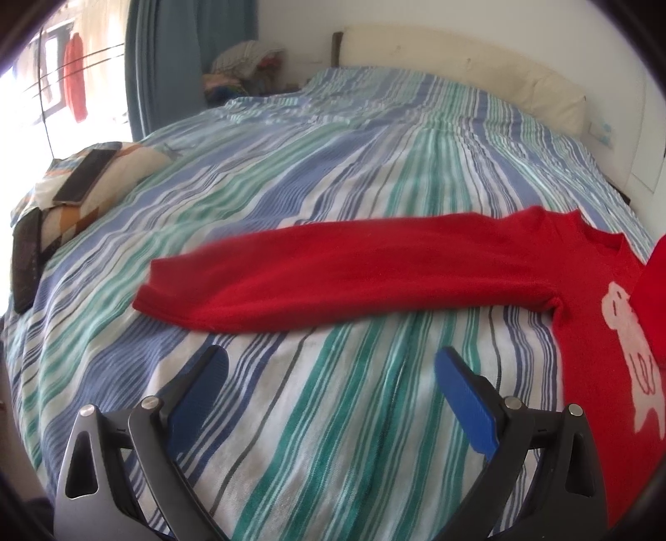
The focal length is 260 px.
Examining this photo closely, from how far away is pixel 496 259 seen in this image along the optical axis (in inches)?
7.40

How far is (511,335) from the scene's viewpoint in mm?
141

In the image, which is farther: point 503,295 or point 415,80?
point 415,80

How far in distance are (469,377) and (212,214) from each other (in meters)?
0.26

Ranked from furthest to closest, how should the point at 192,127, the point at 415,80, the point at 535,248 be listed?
the point at 415,80, the point at 192,127, the point at 535,248

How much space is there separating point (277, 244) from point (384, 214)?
106 millimetres

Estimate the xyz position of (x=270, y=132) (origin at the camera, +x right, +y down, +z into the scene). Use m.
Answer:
(-0.125, -0.303, 0.473)

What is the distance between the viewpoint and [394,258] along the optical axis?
0.18 metres

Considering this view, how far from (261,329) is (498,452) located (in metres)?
0.14

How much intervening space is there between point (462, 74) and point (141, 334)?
1678 millimetres

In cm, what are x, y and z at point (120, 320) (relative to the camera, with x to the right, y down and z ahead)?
(-15.5, 3.3, 14.2)

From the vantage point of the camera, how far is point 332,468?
3.63 inches

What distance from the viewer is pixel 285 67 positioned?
5.007 ft

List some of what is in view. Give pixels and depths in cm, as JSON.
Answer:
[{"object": "striped bed", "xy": [333, 166], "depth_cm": 32.1}, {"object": "red sweater", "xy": [374, 271], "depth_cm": 17.4}, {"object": "pillow", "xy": [124, 166], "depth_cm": 30.6}]

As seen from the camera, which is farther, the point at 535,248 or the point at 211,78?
the point at 211,78

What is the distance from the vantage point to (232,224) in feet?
0.76

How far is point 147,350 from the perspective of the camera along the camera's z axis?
130 mm

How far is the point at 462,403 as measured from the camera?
0.08 metres
